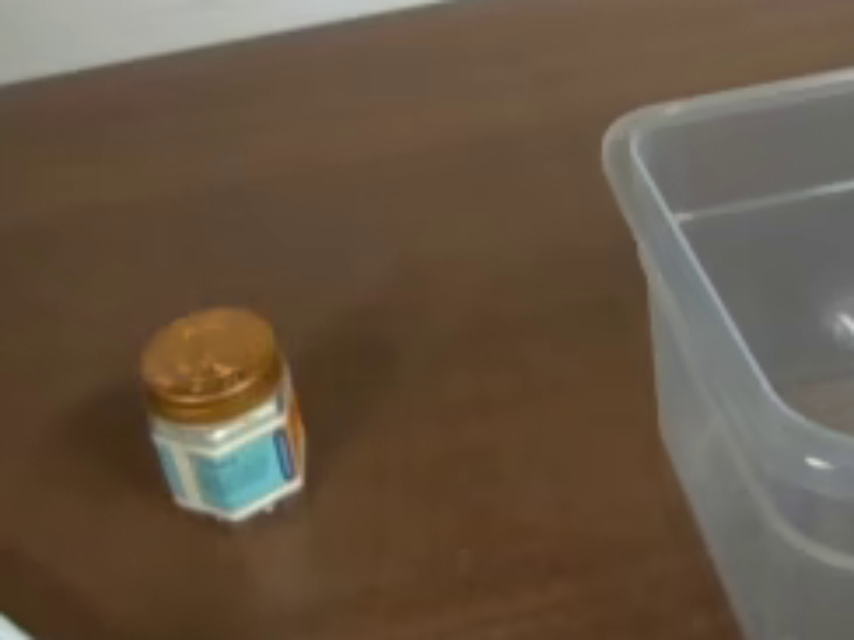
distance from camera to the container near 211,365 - 31 cm
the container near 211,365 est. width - 4 cm
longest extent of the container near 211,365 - 6 cm
